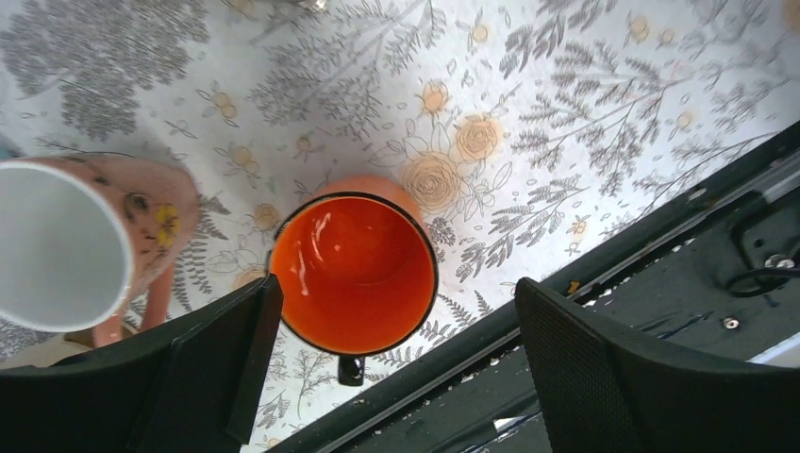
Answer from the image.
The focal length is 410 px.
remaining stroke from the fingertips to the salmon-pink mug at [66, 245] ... 0.04 m.
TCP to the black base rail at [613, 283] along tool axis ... 0.08 m.
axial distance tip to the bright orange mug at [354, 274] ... 0.08 m.
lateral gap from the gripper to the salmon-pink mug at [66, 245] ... 0.17 m to the left.
